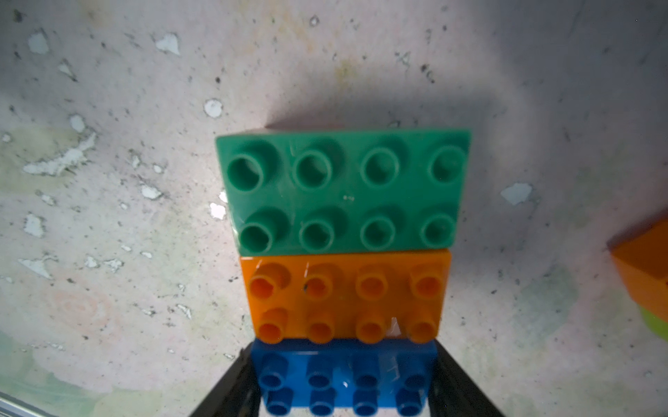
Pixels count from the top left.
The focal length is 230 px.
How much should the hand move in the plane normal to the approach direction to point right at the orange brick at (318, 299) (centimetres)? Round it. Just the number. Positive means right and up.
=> [-1, 4]
